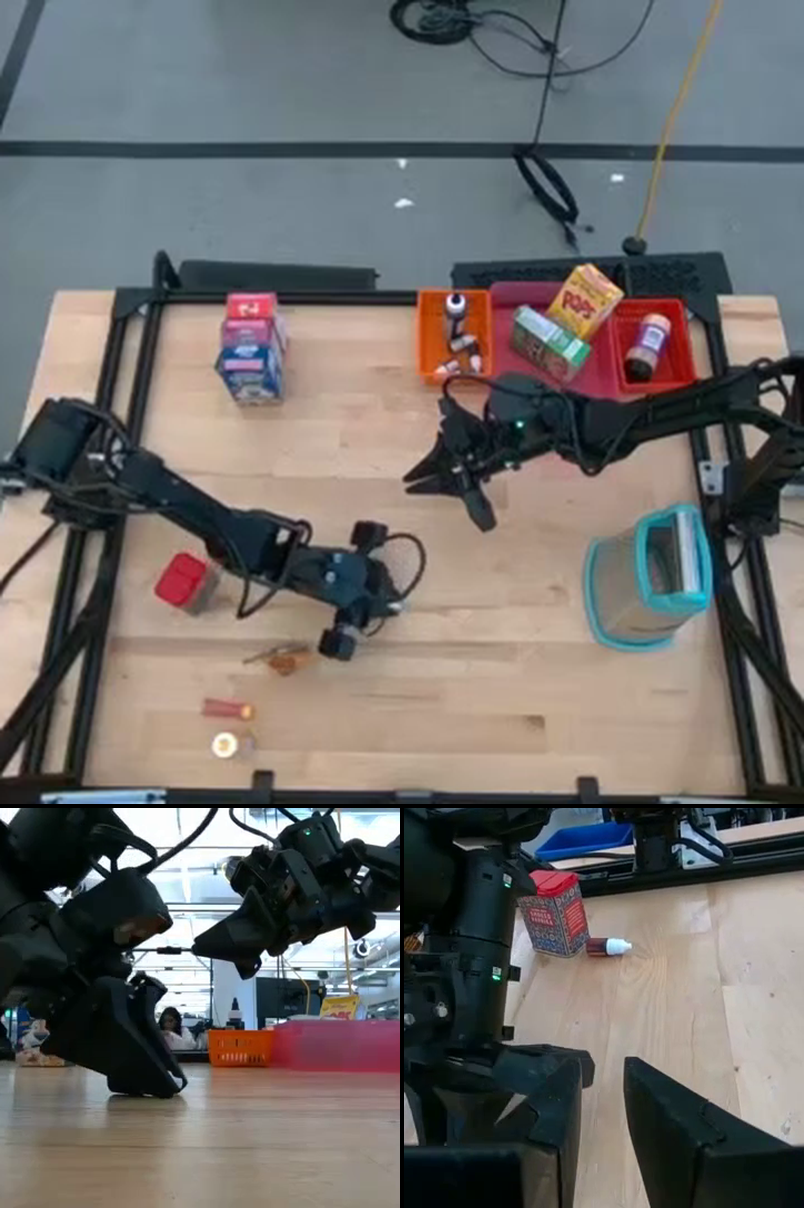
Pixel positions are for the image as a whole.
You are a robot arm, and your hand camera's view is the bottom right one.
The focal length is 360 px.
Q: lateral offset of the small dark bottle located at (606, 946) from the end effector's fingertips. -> From here, 1.3 inches to the right.
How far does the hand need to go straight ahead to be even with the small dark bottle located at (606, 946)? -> 11.2 inches ahead.
